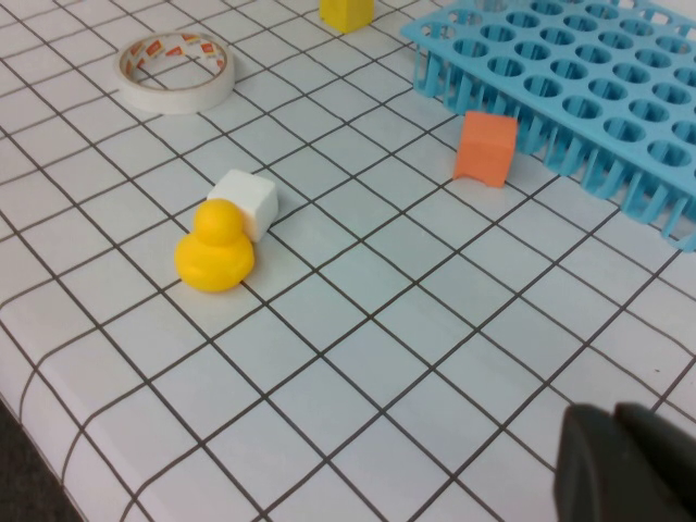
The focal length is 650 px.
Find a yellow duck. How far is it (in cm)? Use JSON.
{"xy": [215, 248], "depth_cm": 38.5}
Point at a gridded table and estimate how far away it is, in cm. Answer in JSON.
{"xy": [359, 360], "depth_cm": 36.1}
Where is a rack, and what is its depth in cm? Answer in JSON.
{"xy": [566, 76], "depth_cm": 50.8}
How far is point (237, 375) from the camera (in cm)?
35.2
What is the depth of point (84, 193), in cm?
45.0
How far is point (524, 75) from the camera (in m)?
0.488
